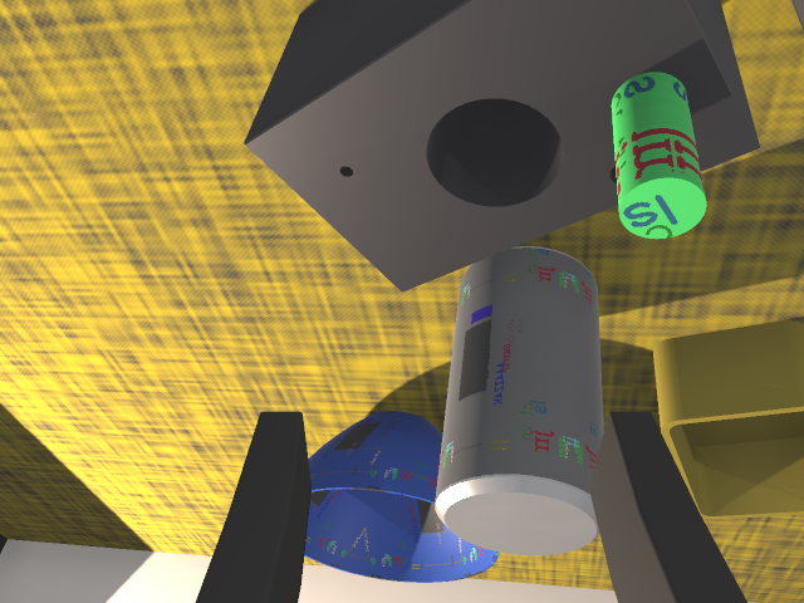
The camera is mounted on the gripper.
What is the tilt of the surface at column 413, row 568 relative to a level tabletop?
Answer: 78°
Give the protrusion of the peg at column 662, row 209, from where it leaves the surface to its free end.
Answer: 40 millimetres
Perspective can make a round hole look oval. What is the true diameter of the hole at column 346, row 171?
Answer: 4 millimetres
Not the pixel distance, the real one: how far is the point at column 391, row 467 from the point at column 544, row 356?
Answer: 140 millimetres
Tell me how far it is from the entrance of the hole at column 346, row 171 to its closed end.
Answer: 4 millimetres
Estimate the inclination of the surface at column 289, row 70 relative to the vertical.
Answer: 0°
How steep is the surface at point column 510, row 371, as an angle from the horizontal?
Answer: 90°
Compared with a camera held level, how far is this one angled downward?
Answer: 39°
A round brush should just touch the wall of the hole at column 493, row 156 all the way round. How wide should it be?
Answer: 38 millimetres
